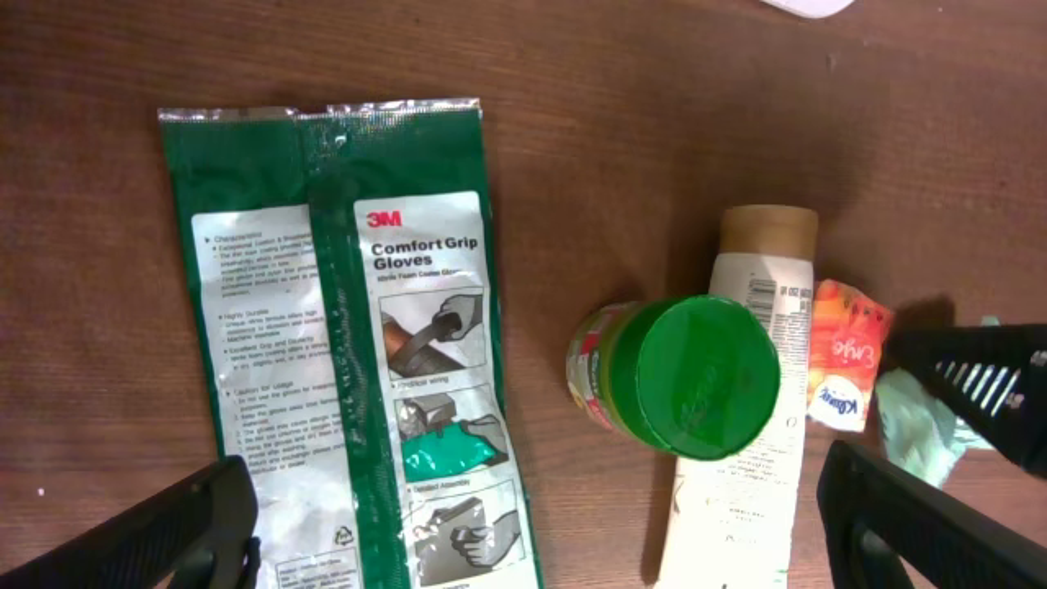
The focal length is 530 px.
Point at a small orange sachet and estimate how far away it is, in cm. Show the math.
Position in the image: (853, 318)
Opposite edges: (824, 422), (858, 290)
Size in the image = √((858 - 824)² + (422 - 290)²) = 136 px
Physical size ≈ 7.9 cm
Distance from the camera = focal length × physical size / size in the image = 530 × 7.9 / 136 = 30.8 cm
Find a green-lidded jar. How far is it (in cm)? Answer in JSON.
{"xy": [674, 373], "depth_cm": 20.7}
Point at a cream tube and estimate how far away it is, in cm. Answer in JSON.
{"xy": [728, 539], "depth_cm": 27.4}
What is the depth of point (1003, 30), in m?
0.386
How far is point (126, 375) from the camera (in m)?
0.233
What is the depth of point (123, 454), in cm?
23.1
